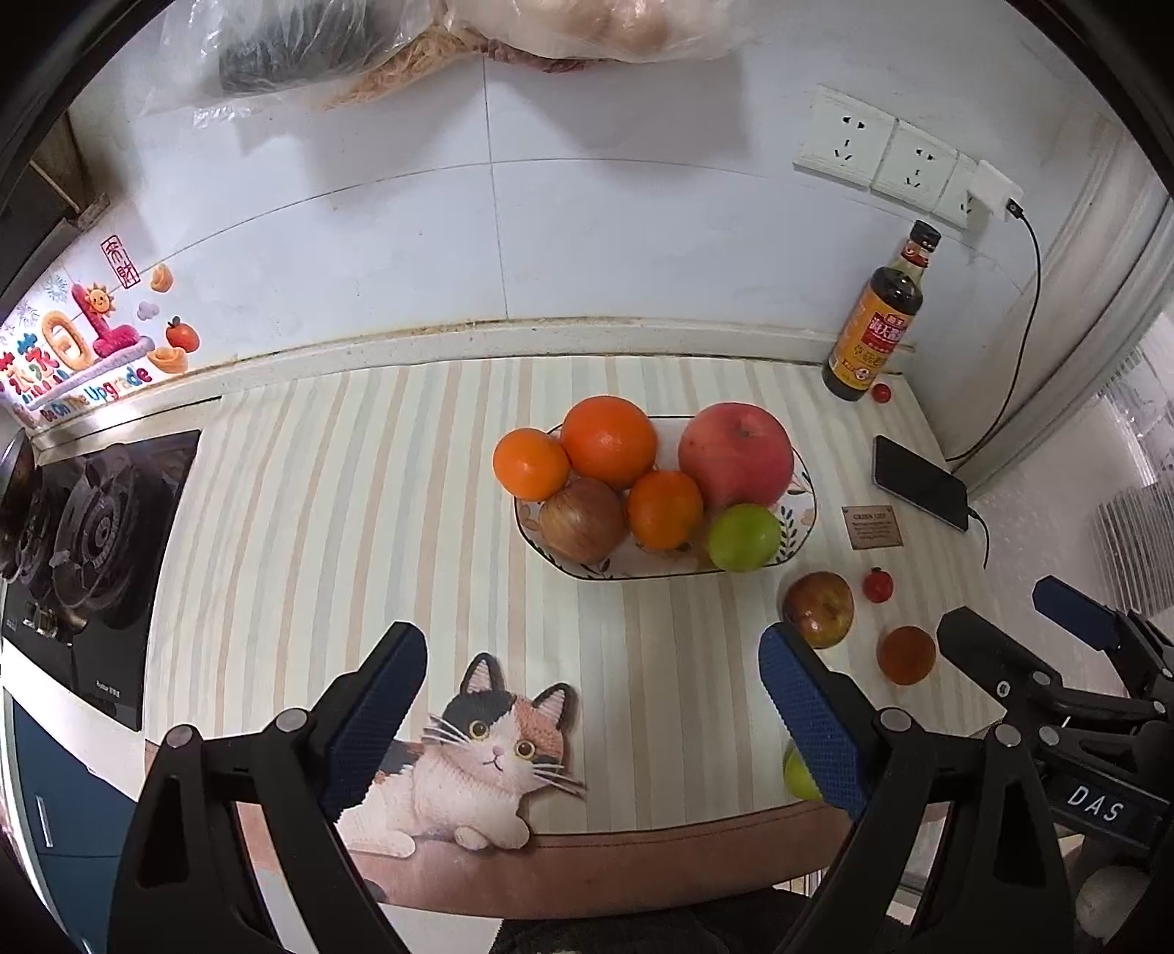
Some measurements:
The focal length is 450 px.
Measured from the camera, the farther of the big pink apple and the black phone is the black phone.
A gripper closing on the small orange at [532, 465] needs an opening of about 5 cm.
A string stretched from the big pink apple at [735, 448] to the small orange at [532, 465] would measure 16 cm.
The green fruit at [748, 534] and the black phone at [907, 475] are 27 cm apart.
